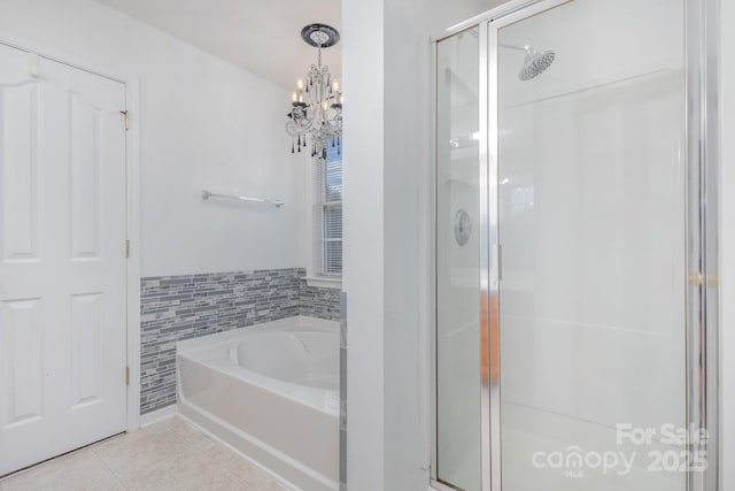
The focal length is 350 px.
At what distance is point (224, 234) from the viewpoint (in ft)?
8.62

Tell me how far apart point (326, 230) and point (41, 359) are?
2.02 meters

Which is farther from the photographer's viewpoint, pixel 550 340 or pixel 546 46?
pixel 550 340

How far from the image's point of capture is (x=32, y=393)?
5.77 feet

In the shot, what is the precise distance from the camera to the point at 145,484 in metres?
1.62

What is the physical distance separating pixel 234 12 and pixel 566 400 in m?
2.87

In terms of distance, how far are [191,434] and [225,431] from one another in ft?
0.97

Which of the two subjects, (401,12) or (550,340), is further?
(550,340)

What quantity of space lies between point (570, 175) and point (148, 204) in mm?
2442

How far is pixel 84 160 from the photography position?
1.93 metres

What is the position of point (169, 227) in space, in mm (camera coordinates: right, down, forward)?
(-1313, -122, 2312)

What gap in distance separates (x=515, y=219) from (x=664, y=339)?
0.78m

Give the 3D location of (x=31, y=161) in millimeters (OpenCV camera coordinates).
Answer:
(-1692, -422, 1758)

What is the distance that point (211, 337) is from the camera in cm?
250

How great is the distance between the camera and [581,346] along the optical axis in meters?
1.80

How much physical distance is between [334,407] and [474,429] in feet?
1.94

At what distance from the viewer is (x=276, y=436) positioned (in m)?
1.71

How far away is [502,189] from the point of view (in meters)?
1.43

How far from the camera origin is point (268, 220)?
293cm

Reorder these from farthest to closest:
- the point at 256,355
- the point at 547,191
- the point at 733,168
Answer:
the point at 256,355
the point at 547,191
the point at 733,168

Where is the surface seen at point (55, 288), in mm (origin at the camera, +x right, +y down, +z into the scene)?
(-1635, 223, 1830)

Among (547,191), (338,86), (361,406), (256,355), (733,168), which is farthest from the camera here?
(256,355)

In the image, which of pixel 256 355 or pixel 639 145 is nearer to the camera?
pixel 639 145
